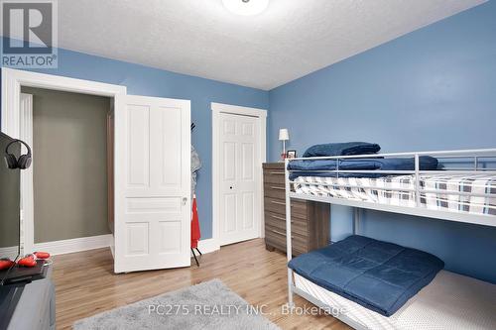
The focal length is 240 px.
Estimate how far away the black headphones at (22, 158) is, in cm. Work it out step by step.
Edge pixels: (18, 139), (18, 169)
True size ~ 17.5 cm
Size in the image = 169 - 139 = 30 px
Distance = focal length * true size / size in the image = 240 * 17.5 / 30 = 140.0 cm
